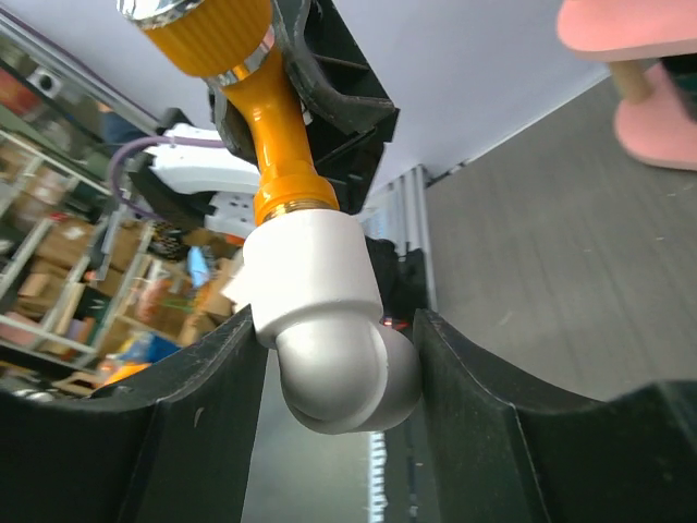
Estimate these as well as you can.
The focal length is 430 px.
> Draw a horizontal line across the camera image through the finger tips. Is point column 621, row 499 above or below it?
Point column 621, row 499 appears below the finger tips in the camera image.
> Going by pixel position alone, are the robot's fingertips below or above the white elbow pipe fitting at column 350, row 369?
The robot's fingertips appear above the white elbow pipe fitting at column 350, row 369 in the 2D image.
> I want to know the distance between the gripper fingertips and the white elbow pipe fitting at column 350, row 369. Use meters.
From the fingertips, the distance to the white elbow pipe fitting at column 350, row 369 comes to 0.04 m.
